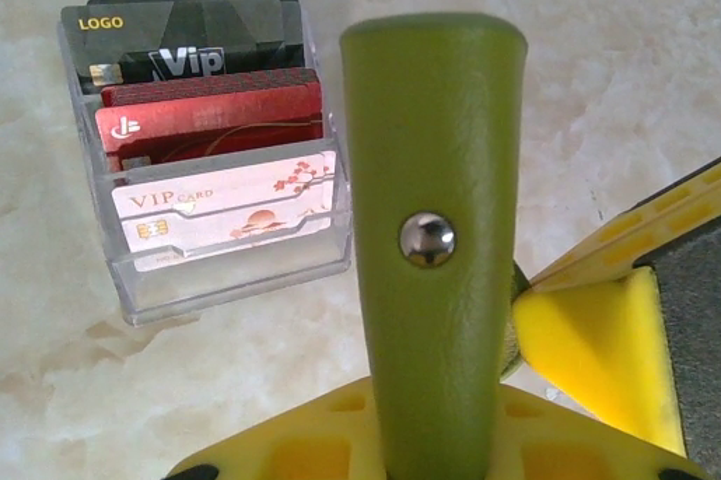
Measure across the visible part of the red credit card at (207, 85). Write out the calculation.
Actual span ≈ 8.7 cm
Edge pixels: (103, 97), (316, 74)
Span in pixels = sqrt((316 - 103)^2 + (97 - 74)^2) = 214 px
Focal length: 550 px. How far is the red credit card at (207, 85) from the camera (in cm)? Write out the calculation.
Depth = focal length * actual span / span in pixels = 550 * 8.7 / 214 = 22.4 cm
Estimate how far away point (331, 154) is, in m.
0.249
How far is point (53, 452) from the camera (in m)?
0.219
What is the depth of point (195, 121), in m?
0.231
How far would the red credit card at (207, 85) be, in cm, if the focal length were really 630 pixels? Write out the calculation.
Depth = focal length * actual span / span in pixels = 630 * 8.7 / 214 = 25.6 cm
